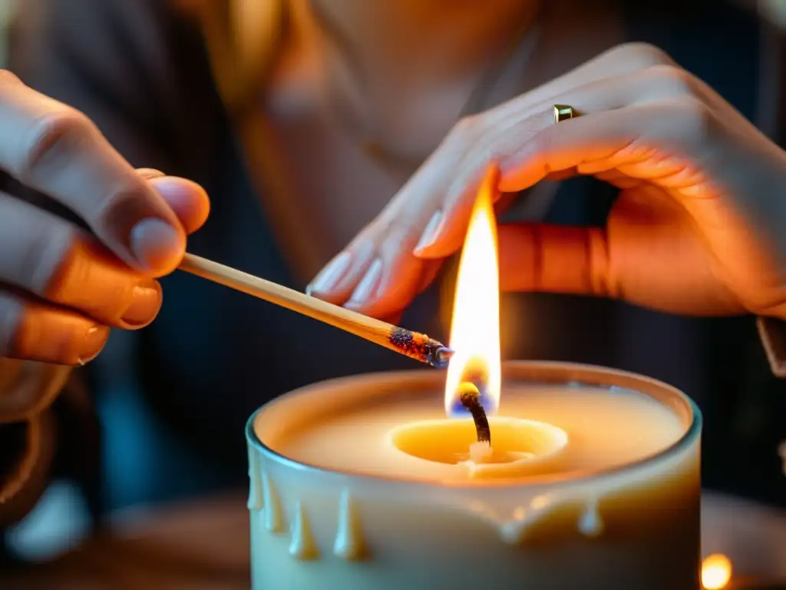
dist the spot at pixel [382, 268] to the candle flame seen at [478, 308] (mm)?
It's about 51 mm.

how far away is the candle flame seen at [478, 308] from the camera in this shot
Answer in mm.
Maybe 213 mm.

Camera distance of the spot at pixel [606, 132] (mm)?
It's 244 mm away.

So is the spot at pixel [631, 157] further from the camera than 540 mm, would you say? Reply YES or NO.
NO

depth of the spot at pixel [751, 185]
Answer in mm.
The spot at pixel [751, 185] sits about 255 mm away.

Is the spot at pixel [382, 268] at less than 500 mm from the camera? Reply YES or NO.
YES

